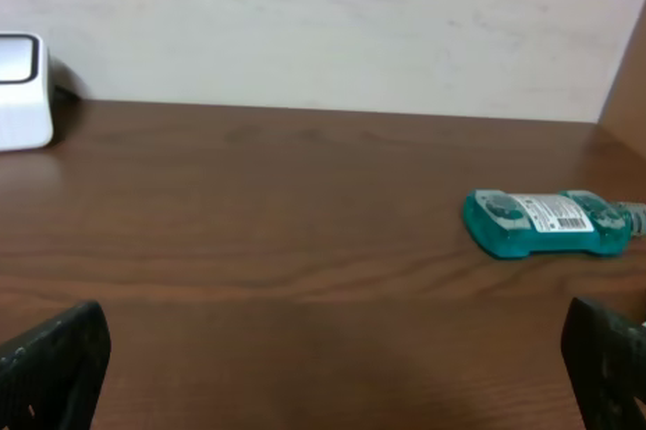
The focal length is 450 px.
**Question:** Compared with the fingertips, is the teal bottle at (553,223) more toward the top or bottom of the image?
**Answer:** Top

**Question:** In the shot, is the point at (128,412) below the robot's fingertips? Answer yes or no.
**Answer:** Yes

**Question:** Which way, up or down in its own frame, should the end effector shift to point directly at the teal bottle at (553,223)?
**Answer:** Down

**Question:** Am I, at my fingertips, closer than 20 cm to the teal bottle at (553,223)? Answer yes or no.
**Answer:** No

